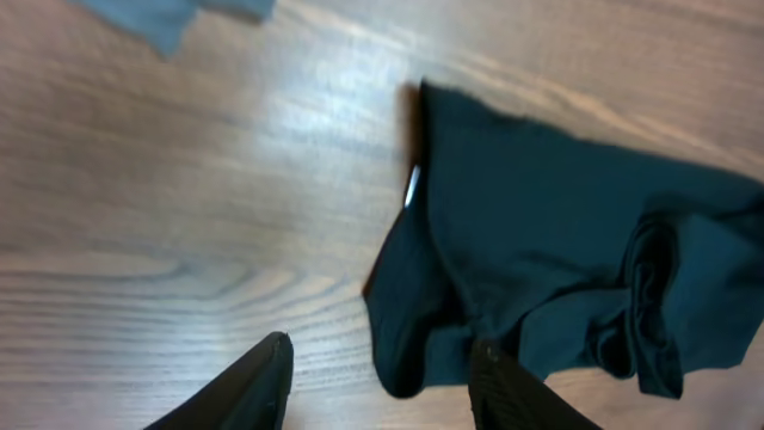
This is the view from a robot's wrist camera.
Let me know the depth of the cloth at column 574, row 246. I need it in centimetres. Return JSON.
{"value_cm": 31.6}

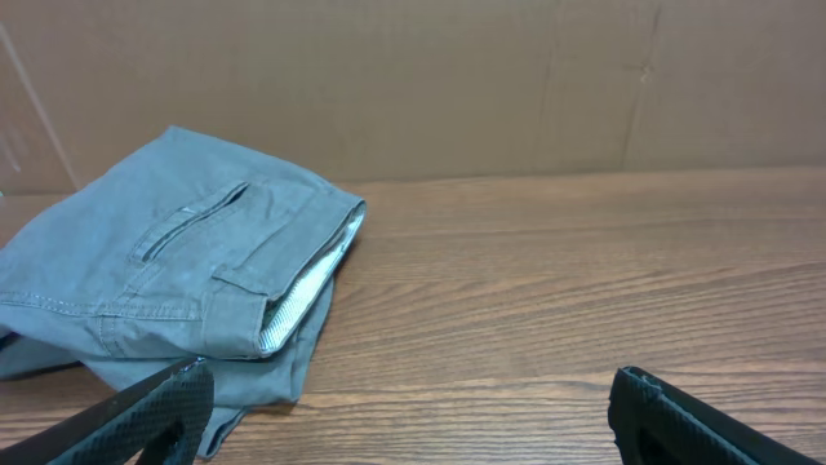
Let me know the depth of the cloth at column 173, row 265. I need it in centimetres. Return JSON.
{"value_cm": 30.5}

